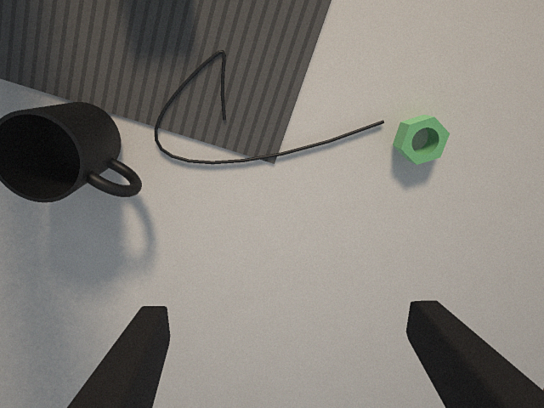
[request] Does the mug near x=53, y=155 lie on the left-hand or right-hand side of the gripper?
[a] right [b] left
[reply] b
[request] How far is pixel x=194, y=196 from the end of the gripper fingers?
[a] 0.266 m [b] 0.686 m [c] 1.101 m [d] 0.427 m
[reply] a
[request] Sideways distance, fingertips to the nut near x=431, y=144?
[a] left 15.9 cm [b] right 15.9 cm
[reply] b
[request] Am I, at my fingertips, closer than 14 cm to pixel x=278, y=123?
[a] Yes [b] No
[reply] b
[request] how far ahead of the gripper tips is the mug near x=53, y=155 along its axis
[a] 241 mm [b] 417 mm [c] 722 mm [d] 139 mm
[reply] a
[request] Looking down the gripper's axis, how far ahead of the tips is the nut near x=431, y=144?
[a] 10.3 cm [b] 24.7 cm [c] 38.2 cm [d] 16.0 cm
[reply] b
